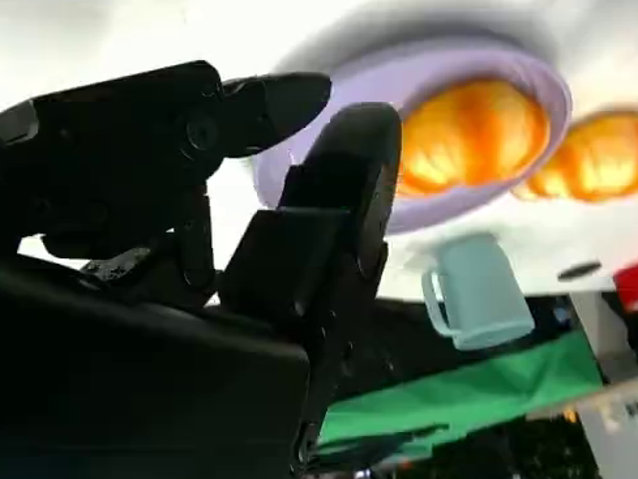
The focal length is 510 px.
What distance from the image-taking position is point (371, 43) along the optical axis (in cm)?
25.4

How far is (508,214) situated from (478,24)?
0.828ft

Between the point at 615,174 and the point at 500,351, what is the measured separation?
30.71 inches

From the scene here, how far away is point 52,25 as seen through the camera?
21.7 cm

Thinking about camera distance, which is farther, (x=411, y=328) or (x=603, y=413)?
(x=603, y=413)

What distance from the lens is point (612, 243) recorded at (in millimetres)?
597

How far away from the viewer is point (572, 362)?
1.101 meters

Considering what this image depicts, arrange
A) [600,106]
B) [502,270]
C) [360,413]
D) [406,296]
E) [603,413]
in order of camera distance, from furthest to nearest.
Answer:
1. [603,413]
2. [360,413]
3. [406,296]
4. [502,270]
5. [600,106]

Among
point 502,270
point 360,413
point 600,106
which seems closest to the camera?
point 600,106

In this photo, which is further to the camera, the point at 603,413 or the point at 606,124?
the point at 603,413

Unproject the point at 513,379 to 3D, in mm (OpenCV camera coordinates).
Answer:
(392, 283, 1031)

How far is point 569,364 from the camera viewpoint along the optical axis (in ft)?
3.593

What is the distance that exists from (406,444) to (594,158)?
1.161 m

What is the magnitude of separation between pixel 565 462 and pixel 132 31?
191.74 inches

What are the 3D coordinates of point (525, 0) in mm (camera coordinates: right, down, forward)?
(101, -117, 247)

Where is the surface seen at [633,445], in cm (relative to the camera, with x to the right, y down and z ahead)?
(138.2, 90.9, 223.4)

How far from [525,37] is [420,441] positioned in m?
1.289

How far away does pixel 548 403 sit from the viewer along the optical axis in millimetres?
1089

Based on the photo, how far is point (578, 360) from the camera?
3.632 feet

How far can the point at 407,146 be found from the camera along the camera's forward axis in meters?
0.291

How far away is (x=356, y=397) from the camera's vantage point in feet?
2.904

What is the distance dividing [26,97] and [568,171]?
0.329 metres

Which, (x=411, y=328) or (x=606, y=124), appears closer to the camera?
(x=606, y=124)
